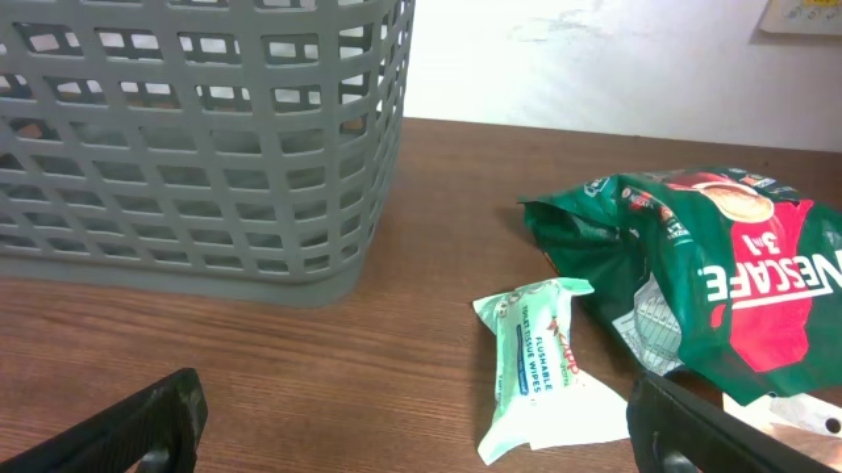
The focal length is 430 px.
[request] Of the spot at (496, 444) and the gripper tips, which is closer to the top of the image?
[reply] The gripper tips.
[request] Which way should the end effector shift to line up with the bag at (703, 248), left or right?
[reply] Right.
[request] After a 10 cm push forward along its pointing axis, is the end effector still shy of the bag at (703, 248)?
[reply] Yes.
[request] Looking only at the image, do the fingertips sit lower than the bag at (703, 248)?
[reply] Yes.
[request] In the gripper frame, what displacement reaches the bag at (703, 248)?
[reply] Right by 17.4 cm; down by 4.4 cm; forward by 16.2 cm.
